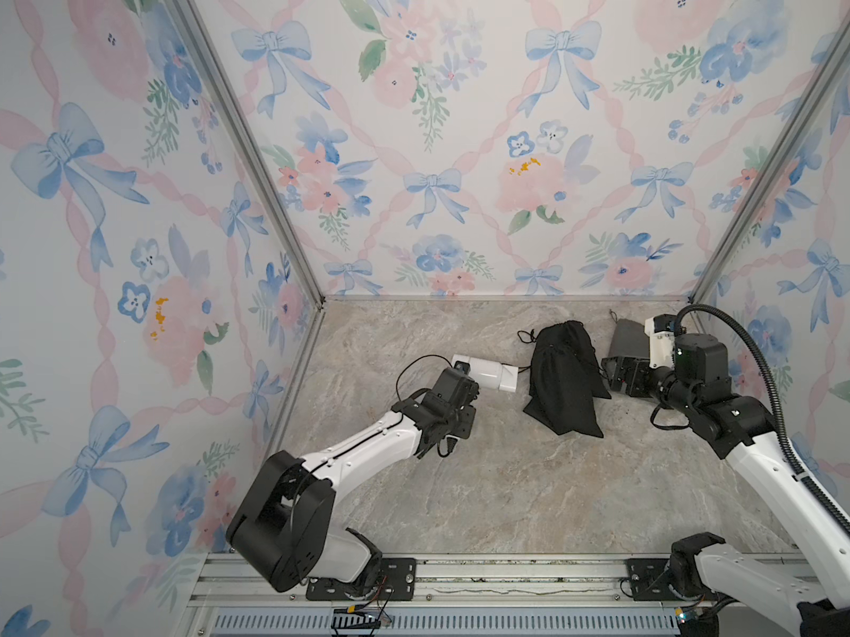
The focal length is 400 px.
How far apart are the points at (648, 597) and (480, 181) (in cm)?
95.4
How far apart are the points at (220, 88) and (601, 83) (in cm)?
76.2
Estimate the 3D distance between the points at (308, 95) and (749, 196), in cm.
104.1
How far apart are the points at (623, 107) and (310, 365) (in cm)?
98.4
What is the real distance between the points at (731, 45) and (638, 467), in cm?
87.6
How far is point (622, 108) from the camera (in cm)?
84.7
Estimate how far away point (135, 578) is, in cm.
62.3
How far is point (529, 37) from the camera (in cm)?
75.5
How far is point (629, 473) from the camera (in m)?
0.894
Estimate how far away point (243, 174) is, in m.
0.900
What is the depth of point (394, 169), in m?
0.949
